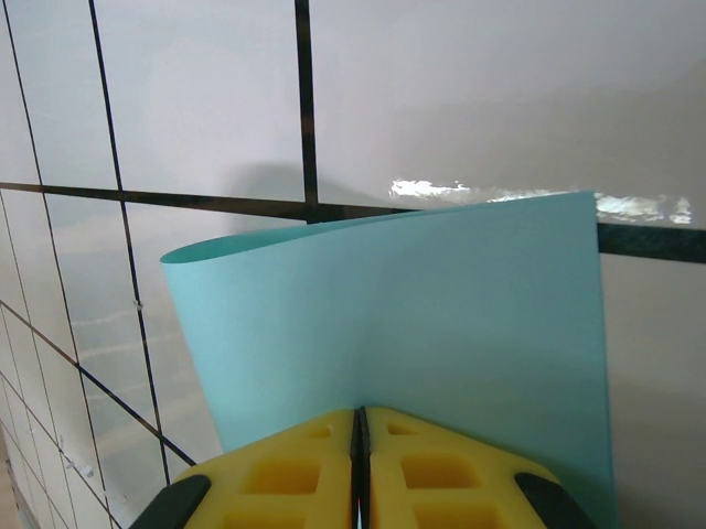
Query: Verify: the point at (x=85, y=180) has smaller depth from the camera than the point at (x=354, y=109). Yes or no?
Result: No.
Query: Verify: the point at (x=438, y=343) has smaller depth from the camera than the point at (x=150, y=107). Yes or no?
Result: Yes.
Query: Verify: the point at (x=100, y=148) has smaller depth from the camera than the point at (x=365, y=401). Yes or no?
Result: No.
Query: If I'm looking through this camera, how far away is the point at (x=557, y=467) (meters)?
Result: 0.067
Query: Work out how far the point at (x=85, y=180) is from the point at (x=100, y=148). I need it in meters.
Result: 0.025
